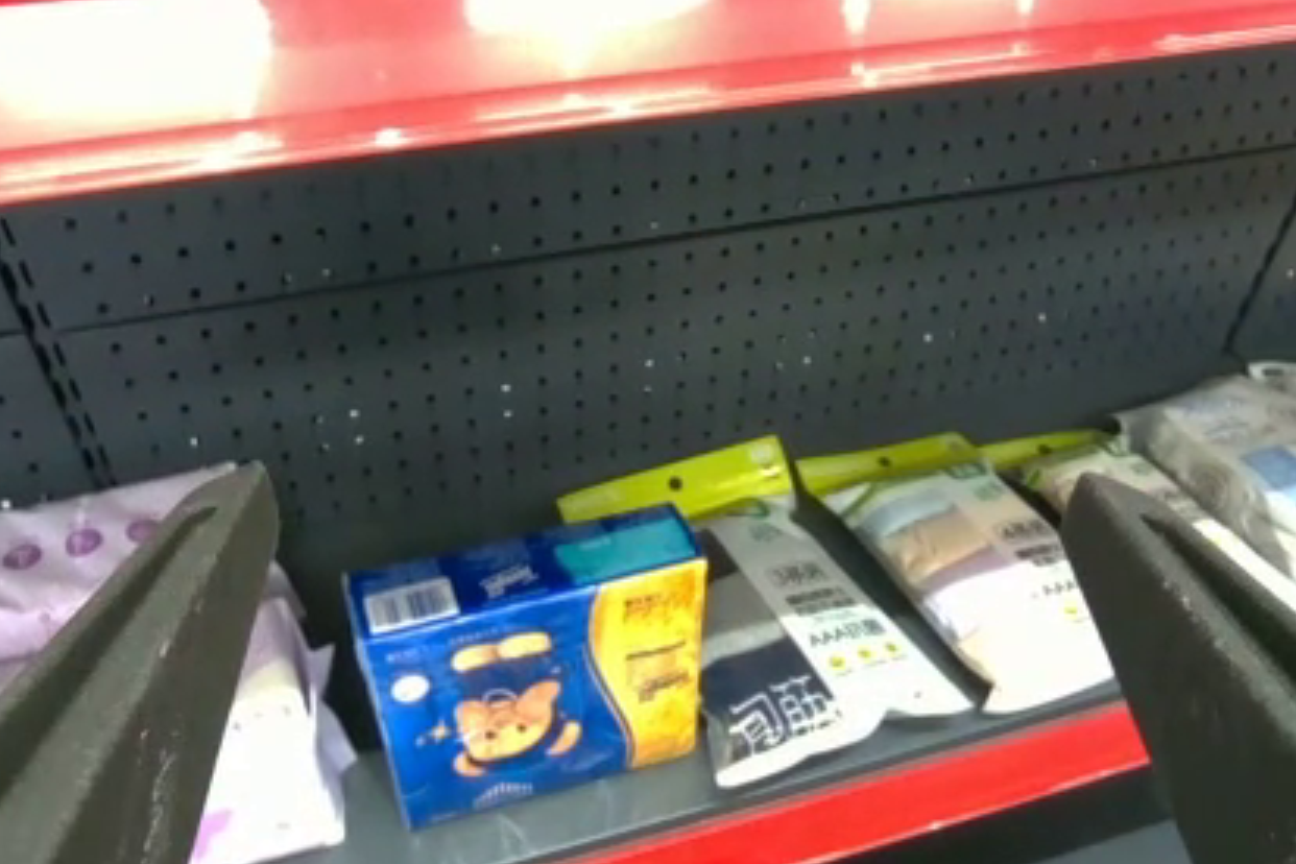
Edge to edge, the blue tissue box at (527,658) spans 16 cm.
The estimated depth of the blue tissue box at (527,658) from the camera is 47 cm.
